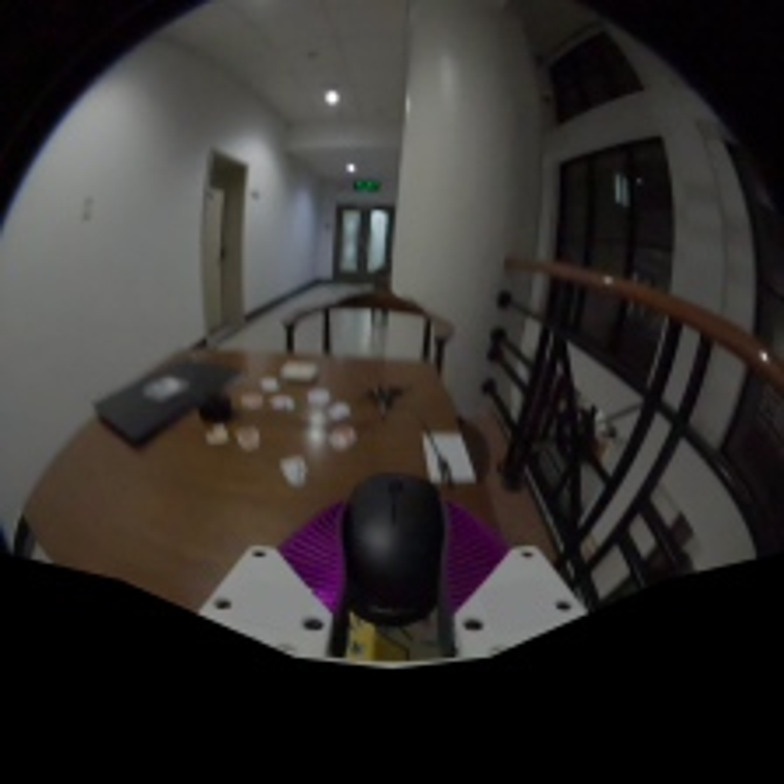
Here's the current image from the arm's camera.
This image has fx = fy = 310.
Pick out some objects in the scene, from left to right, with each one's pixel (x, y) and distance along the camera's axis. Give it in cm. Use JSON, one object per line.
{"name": "black laptop", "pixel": [145, 407], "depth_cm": 41.8}
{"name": "small white object", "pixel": [218, 435], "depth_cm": 40.7}
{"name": "small black object", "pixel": [218, 407], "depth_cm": 42.8}
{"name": "small white object", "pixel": [246, 439], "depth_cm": 41.1}
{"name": "small white object", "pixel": [250, 400], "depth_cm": 50.9}
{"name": "small white object", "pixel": [264, 600], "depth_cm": 7.1}
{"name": "small white object", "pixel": [295, 369], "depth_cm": 60.5}
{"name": "small white object", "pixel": [295, 470], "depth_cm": 36.8}
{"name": "small white object", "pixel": [320, 397], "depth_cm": 54.8}
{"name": "small white object", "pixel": [337, 411], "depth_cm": 50.9}
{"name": "small white object", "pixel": [341, 439], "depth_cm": 43.9}
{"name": "wooden chair", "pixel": [442, 330], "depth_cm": 107.5}
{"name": "white notepad", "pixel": [453, 449], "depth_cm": 43.5}
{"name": "small white object", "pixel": [523, 600], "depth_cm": 7.1}

